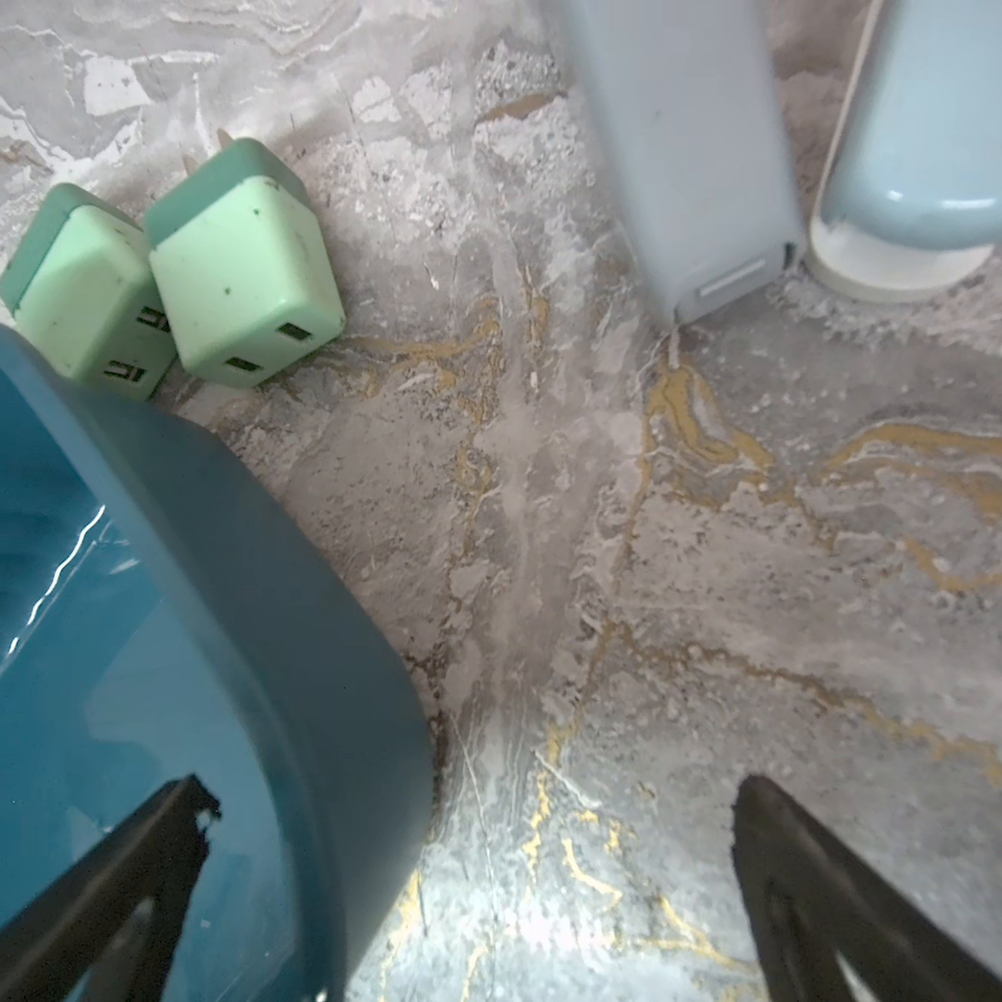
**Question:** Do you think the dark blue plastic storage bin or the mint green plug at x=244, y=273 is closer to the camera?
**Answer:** mint green plug

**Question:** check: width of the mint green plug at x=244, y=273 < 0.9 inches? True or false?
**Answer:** false

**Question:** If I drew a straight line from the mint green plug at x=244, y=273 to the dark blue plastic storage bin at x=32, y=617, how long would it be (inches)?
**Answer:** 5.5

